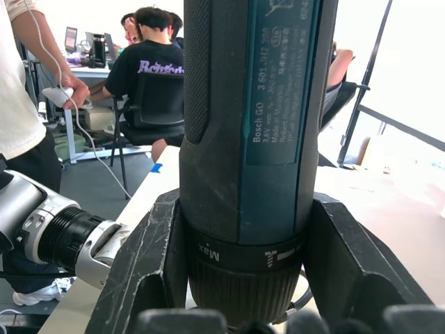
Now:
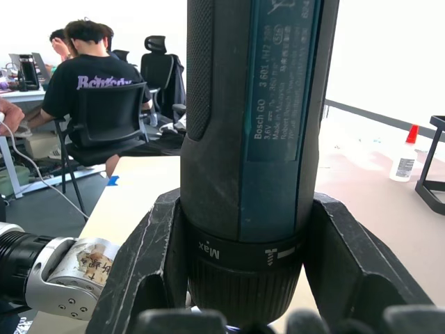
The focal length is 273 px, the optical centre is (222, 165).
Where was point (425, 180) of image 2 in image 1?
out of view
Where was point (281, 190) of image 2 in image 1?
on the gripper
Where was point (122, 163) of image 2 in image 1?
[167, 151]
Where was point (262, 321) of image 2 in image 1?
on the gripper
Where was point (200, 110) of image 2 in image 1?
on the gripper
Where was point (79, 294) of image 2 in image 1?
hidden
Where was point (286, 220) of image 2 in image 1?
on the gripper
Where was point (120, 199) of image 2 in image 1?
[160, 187]
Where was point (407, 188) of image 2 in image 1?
out of view
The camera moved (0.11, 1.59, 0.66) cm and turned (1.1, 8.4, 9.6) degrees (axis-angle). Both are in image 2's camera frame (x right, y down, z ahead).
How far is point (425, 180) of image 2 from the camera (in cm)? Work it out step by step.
Match in image 1: out of view, so can't triangulate
Depth by eye ~ 53.3 cm
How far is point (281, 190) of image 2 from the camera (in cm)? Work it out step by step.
Match in image 1: it moves with the camera, so can't triangulate
Depth by eye ~ 6.5 cm
